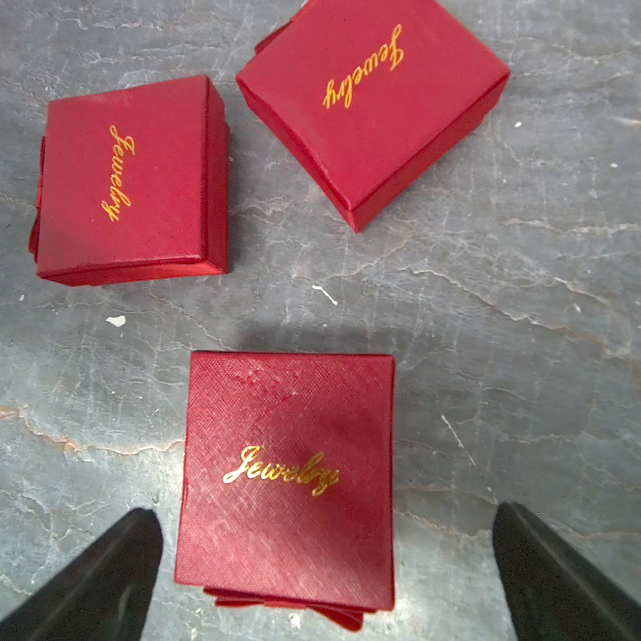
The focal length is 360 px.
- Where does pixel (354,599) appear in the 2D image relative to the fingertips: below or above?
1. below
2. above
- 1
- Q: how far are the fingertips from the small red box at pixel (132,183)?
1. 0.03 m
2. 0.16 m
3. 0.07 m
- 2
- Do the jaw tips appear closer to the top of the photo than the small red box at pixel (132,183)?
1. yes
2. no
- 2
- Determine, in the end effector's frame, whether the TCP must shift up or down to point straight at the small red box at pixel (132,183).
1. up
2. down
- 1
